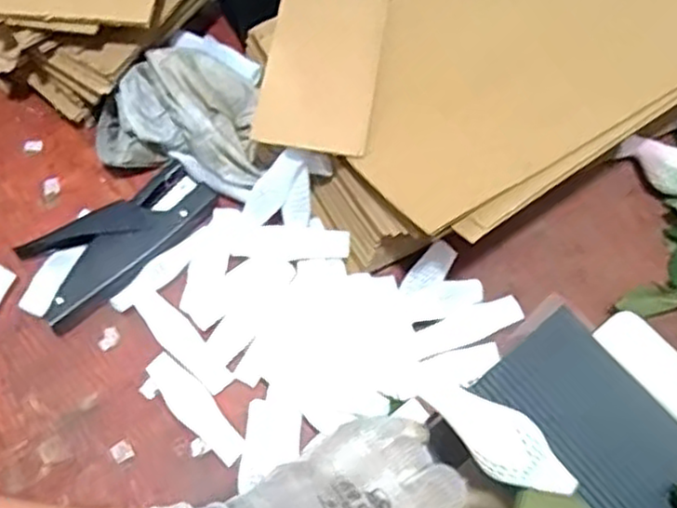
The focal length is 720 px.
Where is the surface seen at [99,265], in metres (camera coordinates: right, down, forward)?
(-0.181, 0.009, 0.544)

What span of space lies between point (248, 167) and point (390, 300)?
0.150 meters

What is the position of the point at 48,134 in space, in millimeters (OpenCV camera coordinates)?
(-246, -101, 608)

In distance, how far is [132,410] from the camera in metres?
0.521

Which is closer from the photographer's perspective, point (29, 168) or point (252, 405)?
point (252, 405)

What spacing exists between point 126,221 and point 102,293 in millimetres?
57

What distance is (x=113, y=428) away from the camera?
1.692ft

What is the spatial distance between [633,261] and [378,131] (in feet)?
0.759

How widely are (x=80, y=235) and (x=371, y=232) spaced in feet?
0.730

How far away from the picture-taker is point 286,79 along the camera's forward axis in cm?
50.8

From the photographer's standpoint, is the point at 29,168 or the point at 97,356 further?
the point at 29,168

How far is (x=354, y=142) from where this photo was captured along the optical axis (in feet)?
1.643

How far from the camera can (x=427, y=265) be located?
54.9 cm

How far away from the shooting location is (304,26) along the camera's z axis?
20.81 inches

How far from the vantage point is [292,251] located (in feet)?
1.791

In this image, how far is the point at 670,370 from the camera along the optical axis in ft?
1.730

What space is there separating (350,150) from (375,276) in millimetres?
105

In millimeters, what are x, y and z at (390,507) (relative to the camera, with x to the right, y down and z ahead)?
(23, 112, 324)

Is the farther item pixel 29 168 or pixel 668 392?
pixel 29 168

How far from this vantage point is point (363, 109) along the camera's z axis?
1.688ft

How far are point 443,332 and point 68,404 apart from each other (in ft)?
0.908
